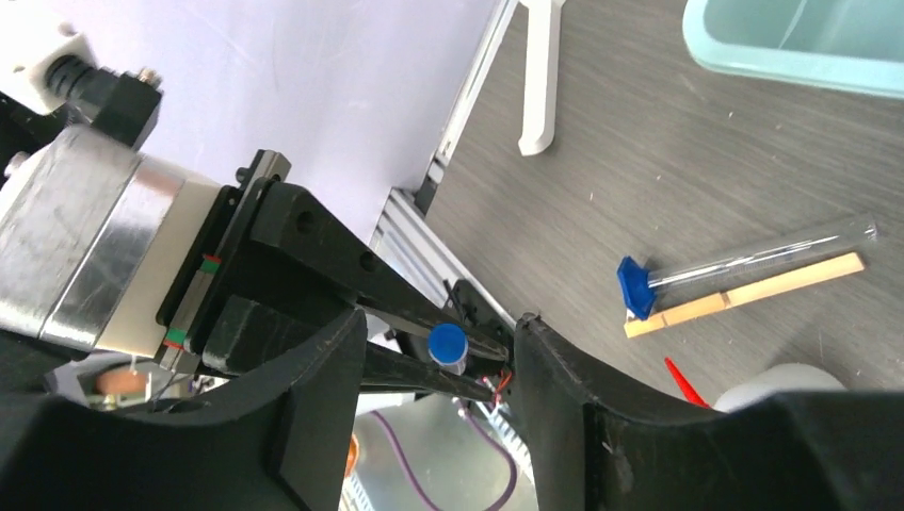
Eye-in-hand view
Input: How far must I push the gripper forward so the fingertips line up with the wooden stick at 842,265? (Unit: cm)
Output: 11.3
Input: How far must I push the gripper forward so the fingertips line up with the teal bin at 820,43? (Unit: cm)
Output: 23.9
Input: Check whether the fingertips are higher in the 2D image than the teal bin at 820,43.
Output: no
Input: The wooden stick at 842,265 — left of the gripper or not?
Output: no
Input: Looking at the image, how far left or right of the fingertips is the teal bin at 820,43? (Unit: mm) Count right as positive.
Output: +266
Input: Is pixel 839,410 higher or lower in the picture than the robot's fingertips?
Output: lower
